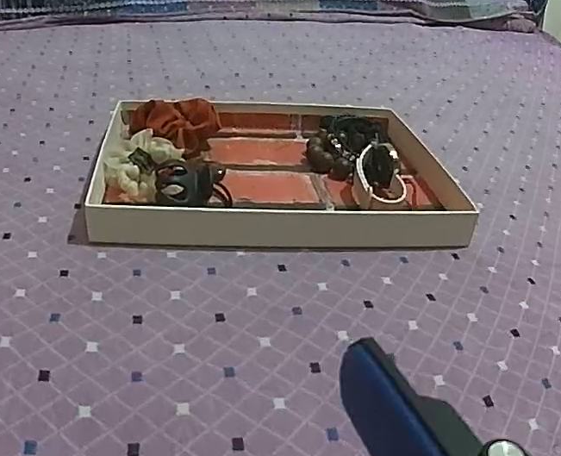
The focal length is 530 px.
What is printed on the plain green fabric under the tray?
It's purple, with a grid and small squares.
I'd like the distance from the camera to the cream scrunchie at [123, 167]. [centimeters] Roughly is fine.
45 centimetres
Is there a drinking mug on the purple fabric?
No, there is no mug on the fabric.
In this picture, how far from the camera is the rust scrunchie at [176, 120] (centimeters)? Roughly is fine.
53 centimetres
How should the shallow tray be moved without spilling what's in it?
Grip it firmly by its rim and keep it level while lifting so the loose items stay inside.
Is the patterned purple bedspread at [34, 398] nearer the camera than the point at [365, 387], or is it the reverse?
The point at [365, 387]
